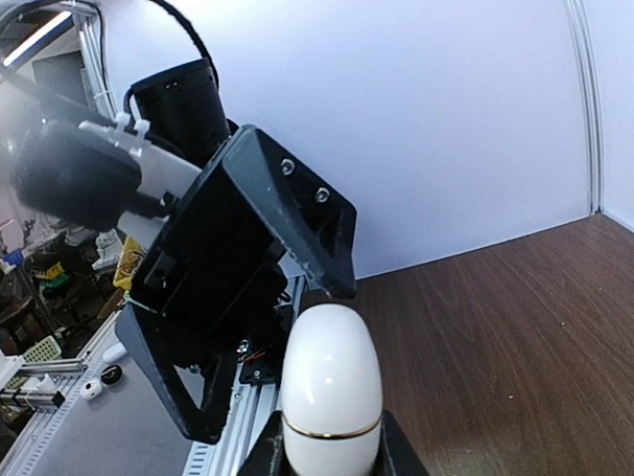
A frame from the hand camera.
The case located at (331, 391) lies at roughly 7 centimeters from the camera.
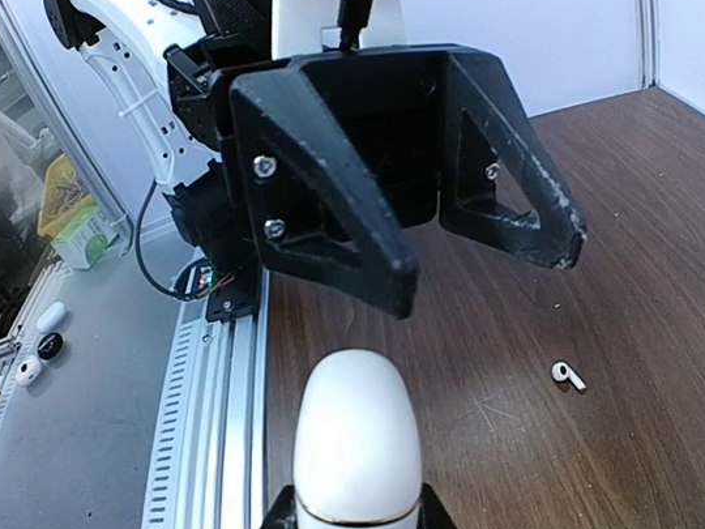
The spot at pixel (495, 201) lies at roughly 15 centimeters from the camera.
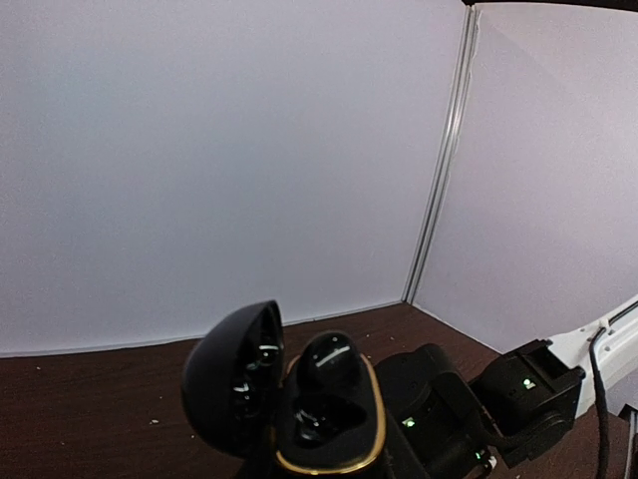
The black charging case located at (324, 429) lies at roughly 6 centimeters from the camera.
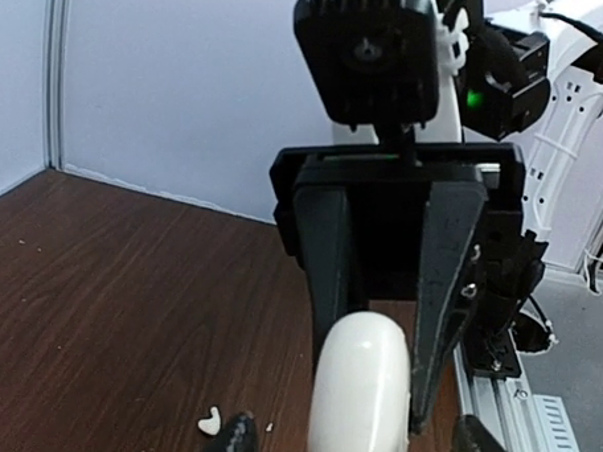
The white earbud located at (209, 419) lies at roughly 35 centimeters from the camera.
